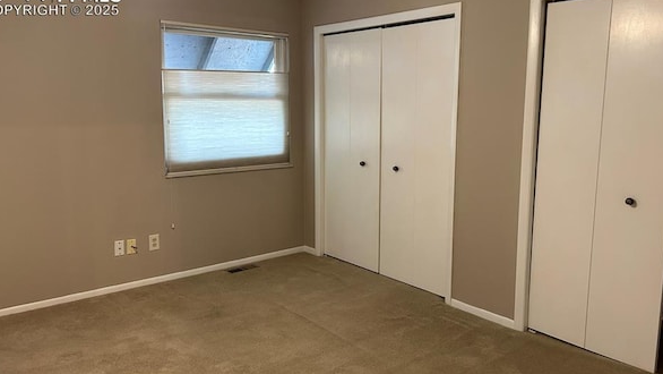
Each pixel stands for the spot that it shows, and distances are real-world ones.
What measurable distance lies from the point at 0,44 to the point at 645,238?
12.6ft

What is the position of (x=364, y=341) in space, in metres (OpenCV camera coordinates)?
(0.20, 0.90, 3.07)

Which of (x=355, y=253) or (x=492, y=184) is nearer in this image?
(x=492, y=184)

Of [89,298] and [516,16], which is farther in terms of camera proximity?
[89,298]

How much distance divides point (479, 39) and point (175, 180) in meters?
2.43

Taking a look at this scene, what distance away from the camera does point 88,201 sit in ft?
12.1

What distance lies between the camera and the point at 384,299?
372 cm

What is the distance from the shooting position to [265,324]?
331 centimetres

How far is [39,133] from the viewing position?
3432 mm

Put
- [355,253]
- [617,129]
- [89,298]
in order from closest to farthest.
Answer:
[617,129], [89,298], [355,253]

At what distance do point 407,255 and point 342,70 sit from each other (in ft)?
5.24

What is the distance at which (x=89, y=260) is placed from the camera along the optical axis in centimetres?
374

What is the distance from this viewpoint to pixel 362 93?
4178 mm

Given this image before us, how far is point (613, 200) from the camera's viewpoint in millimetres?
2738

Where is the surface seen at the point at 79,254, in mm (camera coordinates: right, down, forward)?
(-1751, 468, 3698)

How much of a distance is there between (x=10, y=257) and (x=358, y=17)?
295 centimetres

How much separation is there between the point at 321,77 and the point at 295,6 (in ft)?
2.19

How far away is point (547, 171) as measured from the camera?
3003 millimetres

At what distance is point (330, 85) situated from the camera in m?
4.47

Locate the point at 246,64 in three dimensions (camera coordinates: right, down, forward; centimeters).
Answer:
(-71, -102, 438)

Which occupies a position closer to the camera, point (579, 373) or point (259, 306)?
point (579, 373)

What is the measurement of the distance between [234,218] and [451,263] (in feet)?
6.10

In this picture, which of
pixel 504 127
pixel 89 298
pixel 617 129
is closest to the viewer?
pixel 617 129
